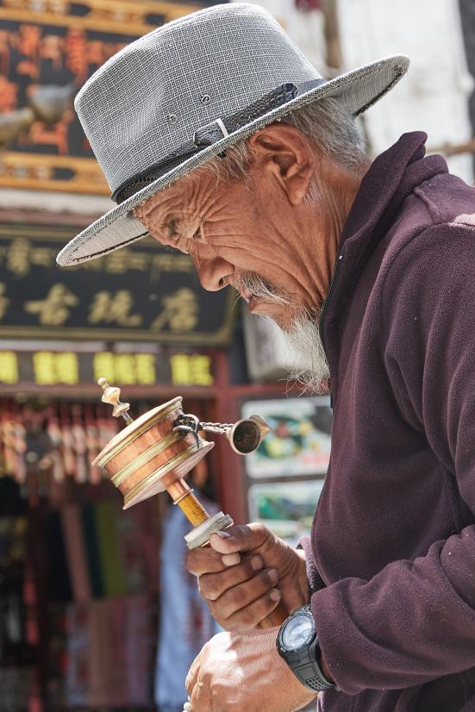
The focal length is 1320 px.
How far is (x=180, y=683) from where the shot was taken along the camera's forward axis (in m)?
6.71

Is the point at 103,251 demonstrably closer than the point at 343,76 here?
No

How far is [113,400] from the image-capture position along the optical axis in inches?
79.9

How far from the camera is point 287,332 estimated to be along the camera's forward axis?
1.95m

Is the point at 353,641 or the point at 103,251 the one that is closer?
the point at 353,641

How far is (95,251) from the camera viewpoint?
215 centimetres

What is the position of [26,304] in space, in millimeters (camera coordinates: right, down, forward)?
(-1003, -244, 6278)

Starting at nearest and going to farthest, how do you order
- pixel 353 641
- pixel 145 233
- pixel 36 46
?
pixel 353 641, pixel 145 233, pixel 36 46

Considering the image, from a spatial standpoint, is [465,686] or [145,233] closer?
[465,686]

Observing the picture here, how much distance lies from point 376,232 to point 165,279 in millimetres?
4949

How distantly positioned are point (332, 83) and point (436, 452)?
0.52 m

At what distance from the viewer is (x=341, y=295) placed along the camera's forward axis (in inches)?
68.3

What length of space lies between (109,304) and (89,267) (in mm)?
218

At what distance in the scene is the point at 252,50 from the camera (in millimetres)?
1858

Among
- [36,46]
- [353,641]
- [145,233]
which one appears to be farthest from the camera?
[36,46]

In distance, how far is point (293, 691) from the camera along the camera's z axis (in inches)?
65.4

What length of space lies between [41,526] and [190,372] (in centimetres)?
195

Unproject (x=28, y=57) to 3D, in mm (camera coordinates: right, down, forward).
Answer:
(-985, -1405, 6208)

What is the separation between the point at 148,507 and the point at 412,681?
19.6 ft

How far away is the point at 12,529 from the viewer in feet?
27.4

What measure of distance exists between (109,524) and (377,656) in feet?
20.6

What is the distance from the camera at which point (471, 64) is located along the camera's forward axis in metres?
7.88

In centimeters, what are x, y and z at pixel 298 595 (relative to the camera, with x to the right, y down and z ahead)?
(9, 37, 205)
